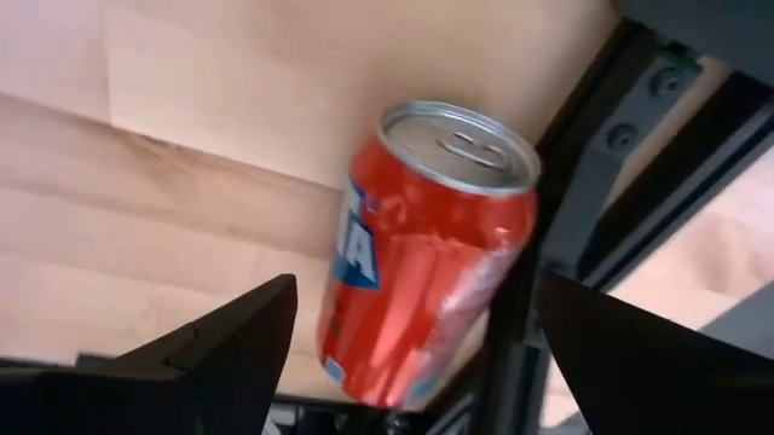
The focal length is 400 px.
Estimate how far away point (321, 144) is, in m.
0.161
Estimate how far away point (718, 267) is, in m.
0.211
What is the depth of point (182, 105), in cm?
14.7
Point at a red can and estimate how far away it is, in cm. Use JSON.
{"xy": [439, 210], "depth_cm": 11.6}
